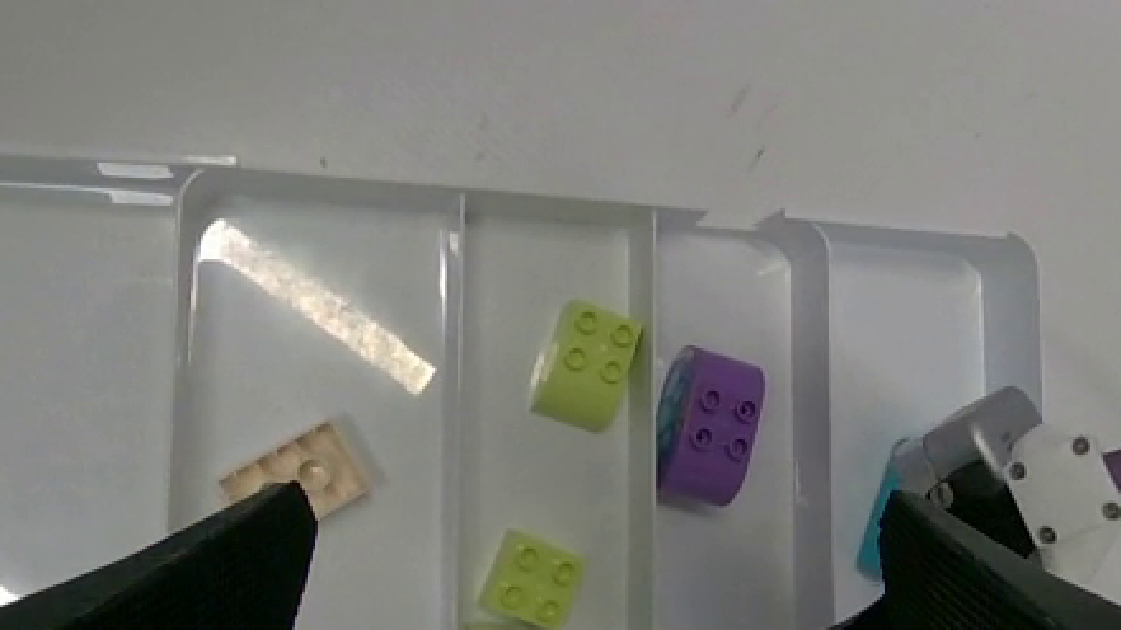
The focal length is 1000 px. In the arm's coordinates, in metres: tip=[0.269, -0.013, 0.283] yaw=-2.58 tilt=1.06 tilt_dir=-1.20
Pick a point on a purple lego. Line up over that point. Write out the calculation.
Purple lego: pixel (713, 400)
Spot straight below the gripper: (407, 518)
Gap right in the image: about 0.116 m
Gap up in the image: about 0.050 m
Image right, in the arm's axes = (cos(yaw), sin(yaw)) = (cos(-2.58), sin(-2.58)) = (-0.846, -0.533)
Image up, in the arm's axes = (-sin(yaw), cos(yaw)) = (0.533, -0.846)
Move = gap right * image right + gap up * image up = 0.116 * (-0.846, -0.533) + 0.050 * (0.533, -0.846) = (-0.071, -0.104) m
New position = tip + move = (0.269, -0.013) + (-0.071, -0.104) = (0.198, -0.117) m
Length of the move = sqrt((-0.071)^2 + (-0.104)^2) = 0.126 m
Lined up already (within 0.02 m)? 0.126 >= 0.02, so no
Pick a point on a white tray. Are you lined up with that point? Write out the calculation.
White tray: pixel (67, 341)
Spot straight below the gripper: (407, 518)
Gap right in the image: about -0.130 m
Gap up in the image: about 0.064 m
Image right, in the arm's axes = (cos(yaw), sin(yaw)) = (cos(-2.58), sin(-2.58)) = (-0.846, -0.533)
Image up, in the arm's axes = (-sin(yaw), cos(yaw)) = (0.533, -0.846)
Move = gap right * image right + gap up * image up = -0.130 * (-0.846, -0.533) + 0.064 * (0.533, -0.846) = (0.144, 0.015) m
New position = tip + move = (0.269, -0.013) + (0.144, 0.015) = (0.413, 0.002) m
Length of the move = sqrt(0.144^2 + 0.015^2) = 0.145 m
Lined up (within 0.02 m)? 0.145 >= 0.02, so no
